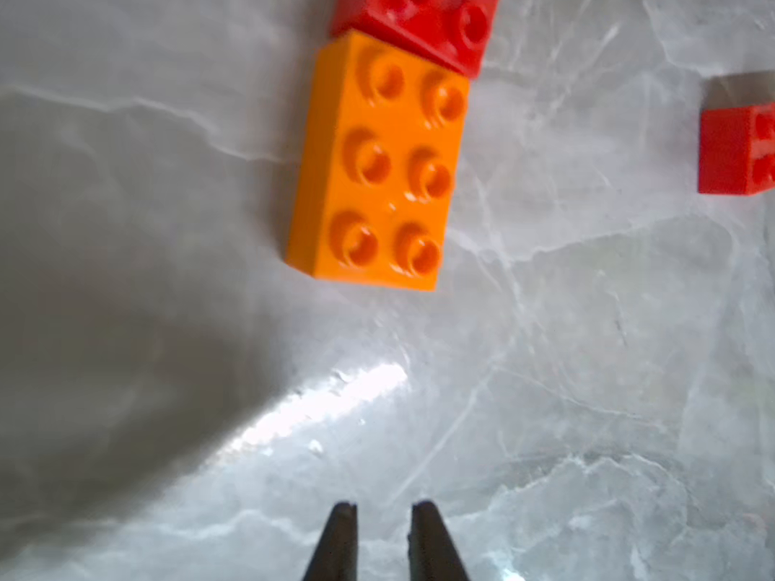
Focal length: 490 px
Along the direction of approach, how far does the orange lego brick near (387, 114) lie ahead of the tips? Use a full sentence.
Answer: Only counting the approach direction, the orange lego brick near (387, 114) is forward of the fingertip plane by 1.7 inches.
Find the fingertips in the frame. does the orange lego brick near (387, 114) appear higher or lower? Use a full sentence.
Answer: The orange lego brick near (387, 114) is higher in the frame.
